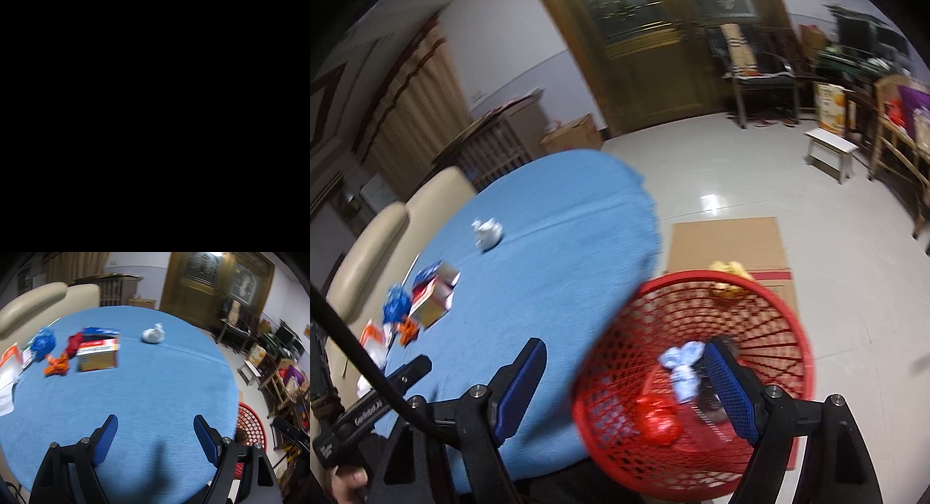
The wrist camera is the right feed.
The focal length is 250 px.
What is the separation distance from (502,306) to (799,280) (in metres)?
0.942

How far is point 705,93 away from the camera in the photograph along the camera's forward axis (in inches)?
79.18

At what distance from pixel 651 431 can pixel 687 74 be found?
2650mm

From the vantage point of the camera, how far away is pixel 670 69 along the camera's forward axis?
1871mm

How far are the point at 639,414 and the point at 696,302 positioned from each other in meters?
0.158

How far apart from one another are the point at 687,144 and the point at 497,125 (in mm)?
1597

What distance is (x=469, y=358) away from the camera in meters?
0.241

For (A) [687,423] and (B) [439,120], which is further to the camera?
(B) [439,120]

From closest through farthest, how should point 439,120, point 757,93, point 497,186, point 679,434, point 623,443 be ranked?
point 623,443
point 679,434
point 497,186
point 757,93
point 439,120

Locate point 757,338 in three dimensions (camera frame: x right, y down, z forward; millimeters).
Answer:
(163, 99, 244)

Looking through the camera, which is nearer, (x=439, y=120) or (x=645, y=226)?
(x=645, y=226)

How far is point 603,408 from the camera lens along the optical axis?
9.12 inches

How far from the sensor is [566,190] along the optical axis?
1.427 ft

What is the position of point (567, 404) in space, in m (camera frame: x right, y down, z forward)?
(-0.050, 0.141, 0.194)

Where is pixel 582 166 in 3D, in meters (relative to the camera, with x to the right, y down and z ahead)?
(-0.079, -0.179, 0.490)

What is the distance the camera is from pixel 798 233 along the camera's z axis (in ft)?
2.853

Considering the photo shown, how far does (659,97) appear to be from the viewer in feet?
6.969

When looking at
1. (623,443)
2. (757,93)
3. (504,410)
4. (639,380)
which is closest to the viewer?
(504,410)

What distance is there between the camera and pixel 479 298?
31.4 centimetres

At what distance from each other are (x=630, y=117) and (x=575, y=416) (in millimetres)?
2648

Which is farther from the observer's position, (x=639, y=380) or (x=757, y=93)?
(x=757, y=93)

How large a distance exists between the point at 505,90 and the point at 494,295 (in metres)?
2.740

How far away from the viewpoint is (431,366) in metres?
0.167
